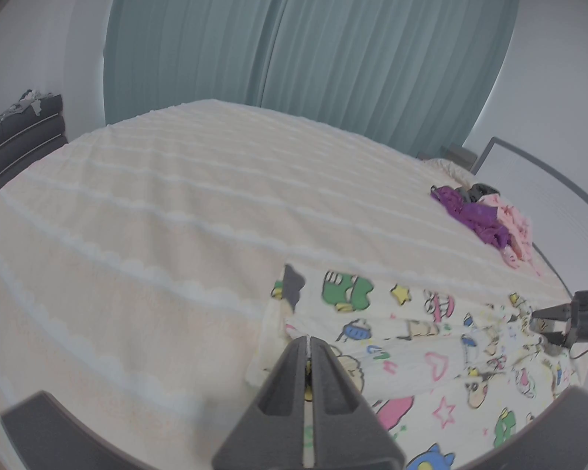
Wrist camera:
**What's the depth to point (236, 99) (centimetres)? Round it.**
approximately 119 centimetres

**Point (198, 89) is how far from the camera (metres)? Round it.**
approximately 1.14 metres

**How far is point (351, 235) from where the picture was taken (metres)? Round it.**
approximately 0.24 metres

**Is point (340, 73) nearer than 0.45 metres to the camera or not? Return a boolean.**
false

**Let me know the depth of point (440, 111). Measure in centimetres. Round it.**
approximately 114 centimetres

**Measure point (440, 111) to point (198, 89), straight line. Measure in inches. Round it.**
approximately 74 inches

